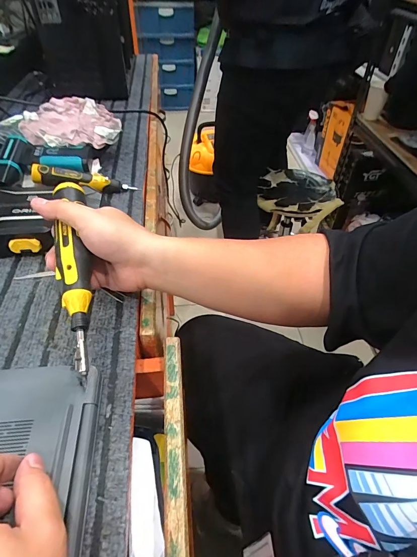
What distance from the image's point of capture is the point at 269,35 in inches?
28.75

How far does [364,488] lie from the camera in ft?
0.810

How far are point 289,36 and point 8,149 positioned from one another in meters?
0.632

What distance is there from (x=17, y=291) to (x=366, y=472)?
16.04 inches

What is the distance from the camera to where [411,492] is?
220 millimetres

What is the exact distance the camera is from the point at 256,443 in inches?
18.57

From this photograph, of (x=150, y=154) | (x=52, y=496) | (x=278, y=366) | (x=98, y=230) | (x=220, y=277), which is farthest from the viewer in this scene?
(x=150, y=154)

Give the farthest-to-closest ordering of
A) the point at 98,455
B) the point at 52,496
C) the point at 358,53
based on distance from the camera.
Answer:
the point at 358,53 > the point at 98,455 > the point at 52,496

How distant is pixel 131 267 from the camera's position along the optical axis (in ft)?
1.143

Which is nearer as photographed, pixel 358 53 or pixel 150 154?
pixel 150 154

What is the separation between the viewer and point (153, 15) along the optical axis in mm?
2213

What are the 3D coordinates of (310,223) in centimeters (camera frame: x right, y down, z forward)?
(35.6, -19.1, 114.6)

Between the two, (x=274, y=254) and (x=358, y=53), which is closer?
(x=274, y=254)

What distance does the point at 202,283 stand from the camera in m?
0.362

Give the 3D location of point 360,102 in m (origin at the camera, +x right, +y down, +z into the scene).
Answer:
(0.577, -0.665, 1.250)

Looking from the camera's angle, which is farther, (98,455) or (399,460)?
(98,455)

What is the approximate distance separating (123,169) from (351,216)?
3.957 ft

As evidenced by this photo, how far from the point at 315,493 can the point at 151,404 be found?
7.76 inches

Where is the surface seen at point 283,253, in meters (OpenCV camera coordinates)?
(0.085, -0.028, 0.374)

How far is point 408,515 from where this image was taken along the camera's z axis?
0.735ft

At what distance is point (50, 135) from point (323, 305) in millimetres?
505

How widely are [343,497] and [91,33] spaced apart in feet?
2.995

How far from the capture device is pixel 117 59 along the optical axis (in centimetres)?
79.3
